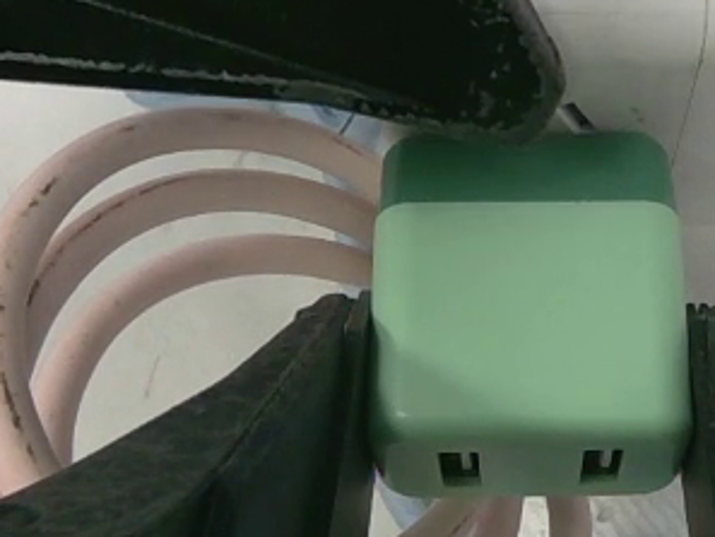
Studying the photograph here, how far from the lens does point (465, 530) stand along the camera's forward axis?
174 millimetres

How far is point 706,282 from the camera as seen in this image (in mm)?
218

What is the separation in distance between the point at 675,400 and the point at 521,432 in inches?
0.74

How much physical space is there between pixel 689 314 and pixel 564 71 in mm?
36

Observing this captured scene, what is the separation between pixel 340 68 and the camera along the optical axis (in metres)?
0.12

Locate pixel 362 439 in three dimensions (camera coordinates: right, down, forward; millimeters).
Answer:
(1, 21, 131)

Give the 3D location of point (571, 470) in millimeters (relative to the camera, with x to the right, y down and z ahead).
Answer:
(26, 25, 128)

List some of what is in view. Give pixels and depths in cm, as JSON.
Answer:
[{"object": "green plug", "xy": [523, 258], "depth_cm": 13.2}]

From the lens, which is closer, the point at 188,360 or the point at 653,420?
the point at 653,420

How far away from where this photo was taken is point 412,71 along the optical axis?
0.399 ft

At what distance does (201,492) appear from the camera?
0.276 feet

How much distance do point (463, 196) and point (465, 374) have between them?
25 mm

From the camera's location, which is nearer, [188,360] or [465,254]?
[465,254]

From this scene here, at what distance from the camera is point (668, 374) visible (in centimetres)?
12.3

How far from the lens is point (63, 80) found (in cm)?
11.9

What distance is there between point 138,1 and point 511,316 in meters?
0.06

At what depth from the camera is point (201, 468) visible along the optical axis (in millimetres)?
90
